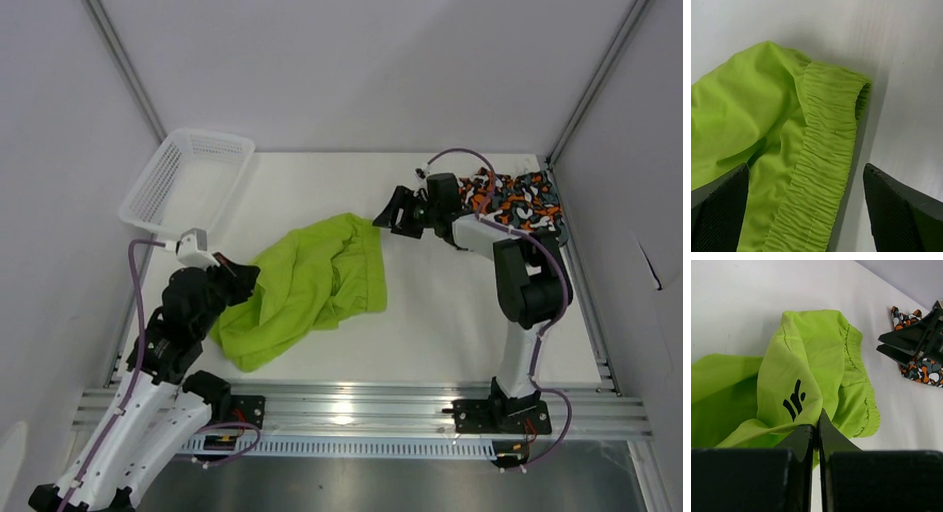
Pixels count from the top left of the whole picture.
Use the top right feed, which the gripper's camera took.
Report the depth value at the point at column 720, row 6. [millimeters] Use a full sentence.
Along the camera's viewing axis, the point at column 720, row 6 is 357 millimeters out.
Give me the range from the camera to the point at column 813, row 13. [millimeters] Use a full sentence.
Measured from the camera, the point at column 813, row 13 is 261 millimeters away.
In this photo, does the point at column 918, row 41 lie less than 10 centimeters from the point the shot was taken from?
no
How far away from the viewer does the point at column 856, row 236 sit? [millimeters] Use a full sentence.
The depth of the point at column 856, row 236 is 248 millimeters.
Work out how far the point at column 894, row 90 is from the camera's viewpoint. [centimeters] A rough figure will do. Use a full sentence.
From the lens, the point at column 894, row 90 is about 22 centimeters away.
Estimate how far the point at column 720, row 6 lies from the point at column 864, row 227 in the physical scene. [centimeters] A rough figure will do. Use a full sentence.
The segment joining the point at column 864, row 227 and the point at column 720, row 6 has a length of 33 centimeters.
